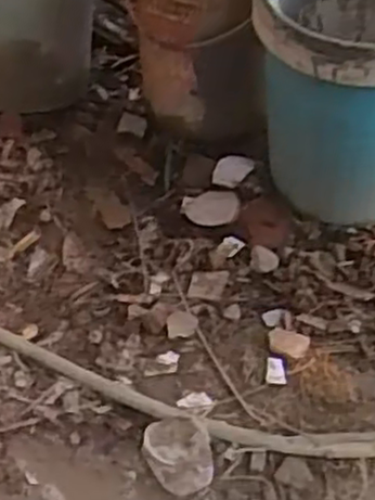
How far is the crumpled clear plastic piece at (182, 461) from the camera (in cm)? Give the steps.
Opposite edges: (177, 417), (177, 496)
Real span ~ 9.6 cm
Span in pixels = 496 - 417 = 79 px
Focal length ~ 810 px
Distance = focal length * real span / span in pixels = 810 * 9.6 / 79 = 98.4 cm
